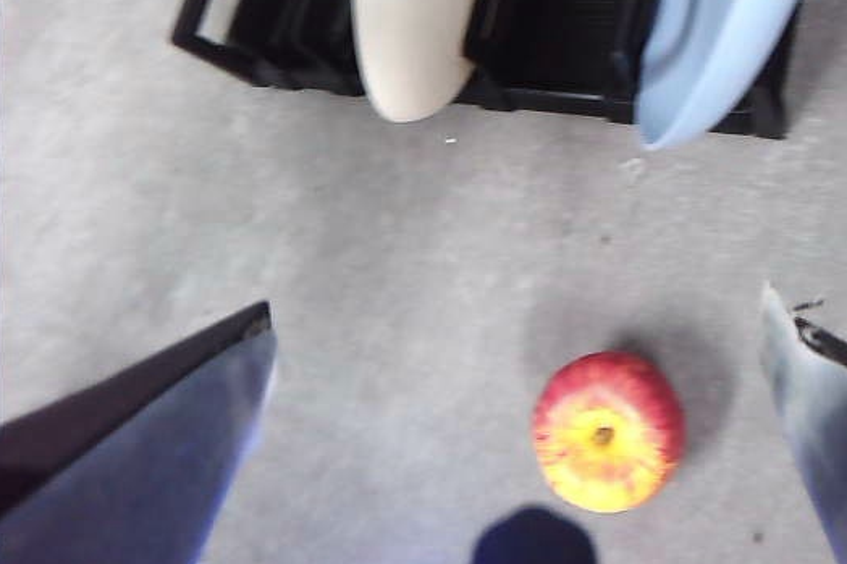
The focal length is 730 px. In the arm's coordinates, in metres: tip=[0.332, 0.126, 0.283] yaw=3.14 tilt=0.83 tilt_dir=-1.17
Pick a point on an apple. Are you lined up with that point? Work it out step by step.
Apple: at (608, 430)
Where the gripper would land if lowered vertically: (731, 417)
Offset right in the image: about -0.046 m
Offset up in the image: about -0.008 m
Image right, in the arm's axes = (cos(yaw), sin(yaw)) = (cos(3.14), sin(3.14)) = (-1.000, 0.002)
Image up, in the arm's axes = (-sin(yaw), cos(yaw)) = (-0.002, -1.000)
Move = offset right * image right + offset up * image up = -0.046 * (-1.000, 0.002) + (-0.008) * (-0.002, -1.000) = (0.046, 0.008) m
New position = tip + move = (0.332, 0.126) + (0.046, 0.008) = (0.378, 0.134) m
Length of the move = sqrt(0.046^2 + 0.008^2) = 0.047 m
Lined up (within 0.02 m)? 0.047 >= 0.02, so no
